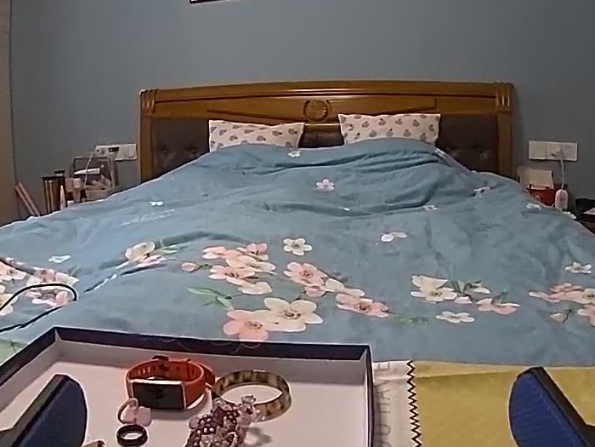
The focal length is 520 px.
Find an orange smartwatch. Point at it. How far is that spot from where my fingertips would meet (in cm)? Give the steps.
Where the fingertips would meet: at (298, 378), depth ~ 12.9 cm
Orange smartwatch: at (161, 383), depth ~ 37.9 cm
Forward = object depth - fingertip depth = 37.9 - 12.9 = 25.0 cm
Right of the fingertips ~ -10.2 cm
Down from the fingertips ~ 7.8 cm
Total distance = sqrt(forward**2 + right**2 + down**2) = sqrt(25.0**2 + (-10.2)**2 + 7.8**2) = 28.1 cm
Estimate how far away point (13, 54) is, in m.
2.706
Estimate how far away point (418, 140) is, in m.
2.114
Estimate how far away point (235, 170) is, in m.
2.102
